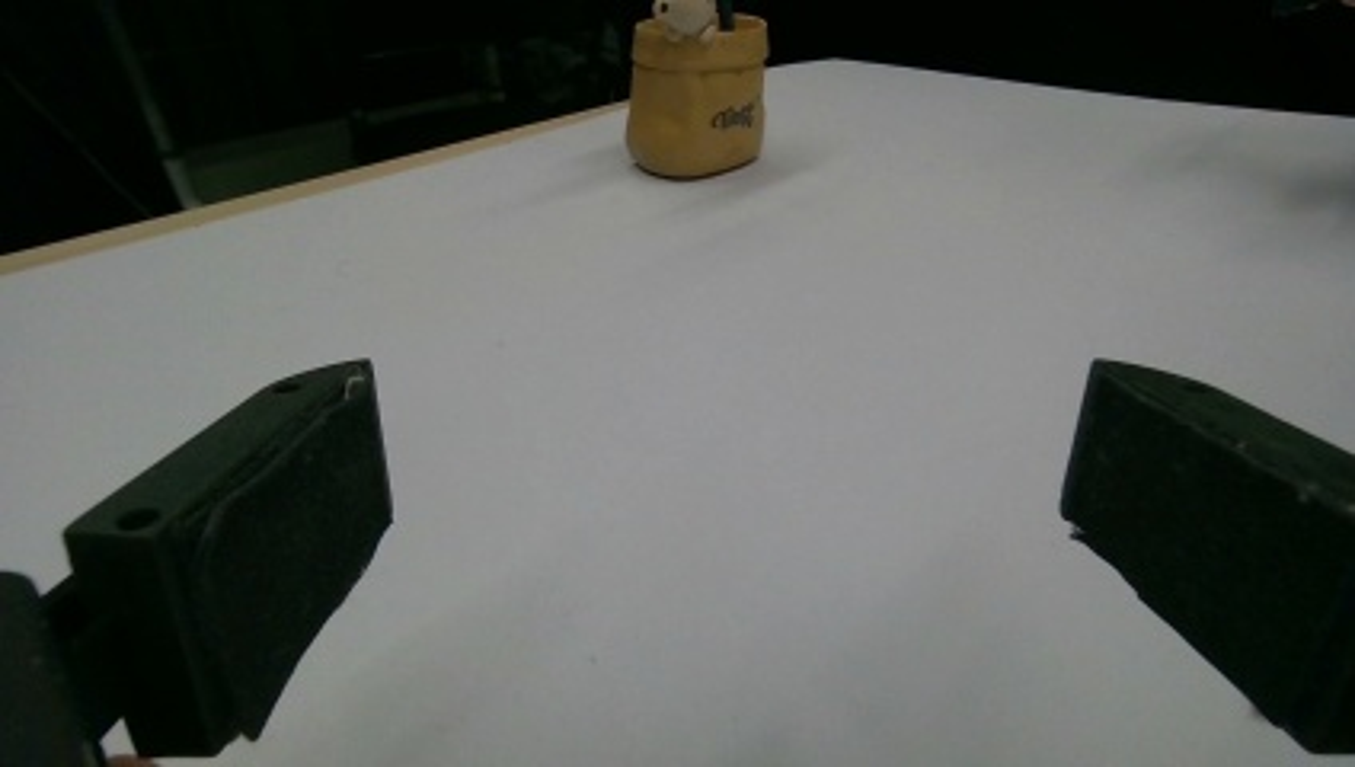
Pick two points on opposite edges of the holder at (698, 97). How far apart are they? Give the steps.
Physical size ≈ 7.7 cm
Edge pixels: (629, 85), (763, 94)
Size in pixels = sqrt((763 - 629)^2 + (94 - 85)^2) = 134 px
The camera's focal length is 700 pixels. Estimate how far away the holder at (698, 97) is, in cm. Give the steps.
Depth = focal length * physical size / size in pixels = 700 * 7.7 / 134 = 40.2 cm
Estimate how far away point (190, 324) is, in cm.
27.5
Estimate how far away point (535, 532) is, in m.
0.180
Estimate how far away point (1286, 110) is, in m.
0.526
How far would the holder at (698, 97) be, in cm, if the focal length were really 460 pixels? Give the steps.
Depth = focal length * physical size / size in pixels = 460 * 7.7 / 134 = 26.4 cm
